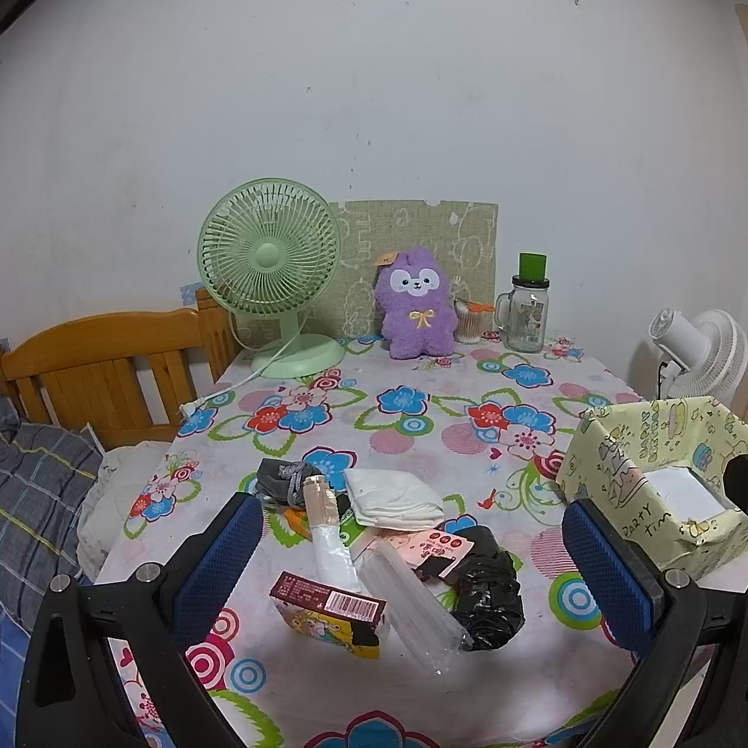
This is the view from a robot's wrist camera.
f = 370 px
[request] If I exchange the positions of the purple plush toy and the green desk fan, which way does the purple plush toy travel in this photo, left or right? Return JSON.
[reply] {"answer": "left"}
[request] If the green desk fan and the purple plush toy were packed into a tray keeping their left-to-right order from the photo, which end would the purple plush toy go in, right or left? Return JSON.
[reply] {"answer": "right"}
